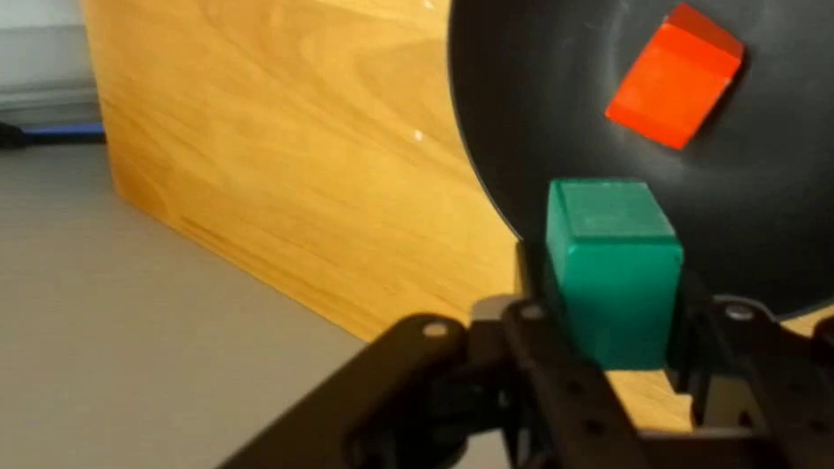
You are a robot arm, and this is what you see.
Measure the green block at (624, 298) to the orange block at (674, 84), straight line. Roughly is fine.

13 centimetres

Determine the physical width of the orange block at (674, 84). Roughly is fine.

5 centimetres

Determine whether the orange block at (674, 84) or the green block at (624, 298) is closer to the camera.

The green block

